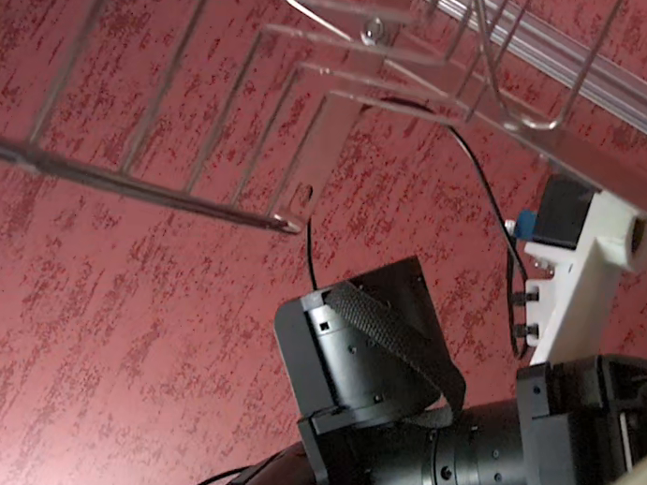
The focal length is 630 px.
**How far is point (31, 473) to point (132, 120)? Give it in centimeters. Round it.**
40

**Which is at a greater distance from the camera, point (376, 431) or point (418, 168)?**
point (418, 168)

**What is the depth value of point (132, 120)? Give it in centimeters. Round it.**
85

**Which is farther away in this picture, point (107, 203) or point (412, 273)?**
point (107, 203)

